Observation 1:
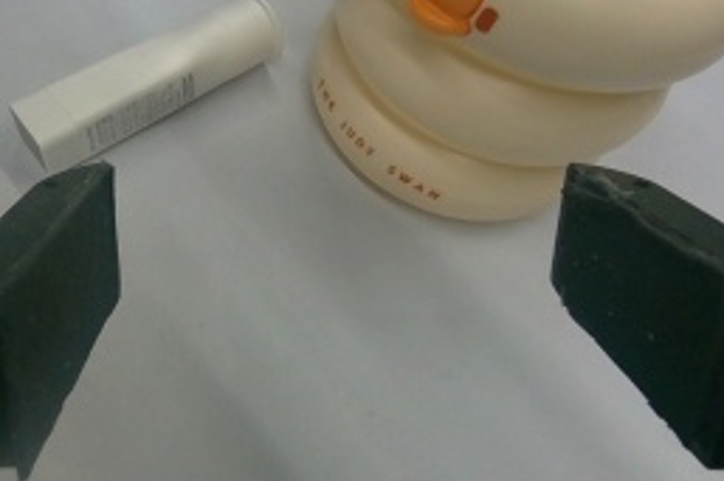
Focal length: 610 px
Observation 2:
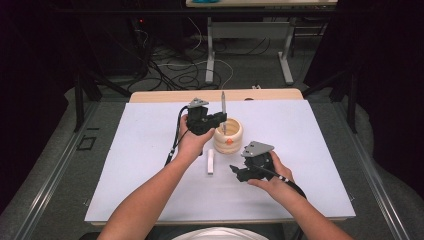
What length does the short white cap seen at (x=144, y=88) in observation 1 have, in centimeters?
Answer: 8.9 centimetres
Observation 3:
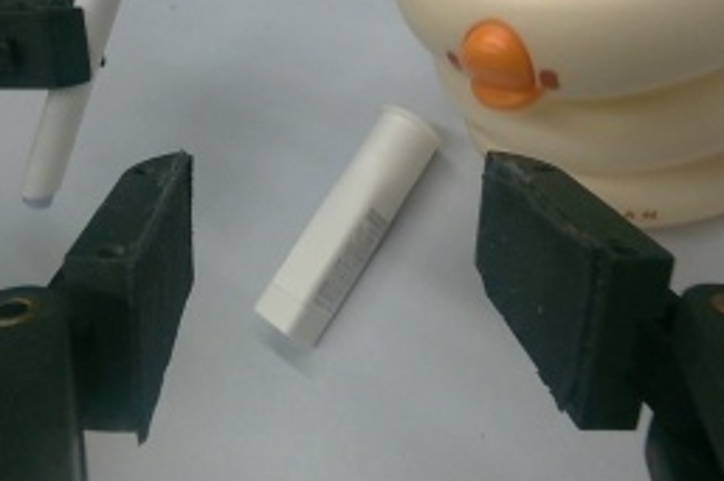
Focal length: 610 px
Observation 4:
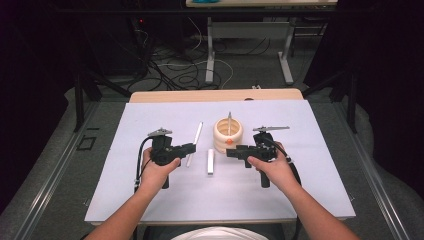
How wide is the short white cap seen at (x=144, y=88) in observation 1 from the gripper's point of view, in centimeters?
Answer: 2.4 centimetres
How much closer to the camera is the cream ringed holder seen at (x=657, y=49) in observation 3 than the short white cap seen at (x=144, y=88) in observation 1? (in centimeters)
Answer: 6.9 centimetres
